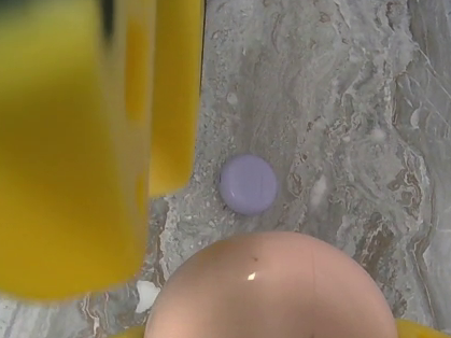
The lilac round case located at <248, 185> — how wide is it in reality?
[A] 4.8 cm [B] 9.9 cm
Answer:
A
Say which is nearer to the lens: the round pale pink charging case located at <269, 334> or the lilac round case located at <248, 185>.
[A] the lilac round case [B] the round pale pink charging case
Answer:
B
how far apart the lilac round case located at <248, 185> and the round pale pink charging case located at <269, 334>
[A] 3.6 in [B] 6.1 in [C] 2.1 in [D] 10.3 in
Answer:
D
